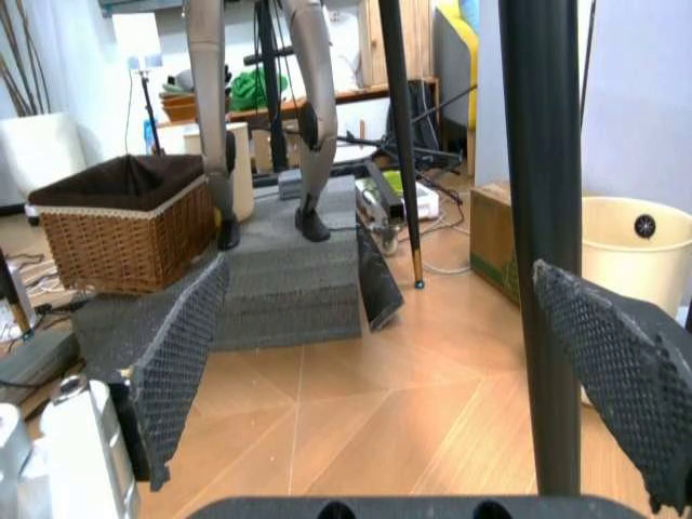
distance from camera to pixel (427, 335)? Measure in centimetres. 87.6 cm
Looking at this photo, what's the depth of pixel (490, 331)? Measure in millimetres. 855 mm
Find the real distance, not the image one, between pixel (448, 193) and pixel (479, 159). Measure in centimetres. 17.5 cm
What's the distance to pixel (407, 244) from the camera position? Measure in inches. 50.7 in
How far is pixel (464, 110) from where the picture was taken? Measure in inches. 74.0 in
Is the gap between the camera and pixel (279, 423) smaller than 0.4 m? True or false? false
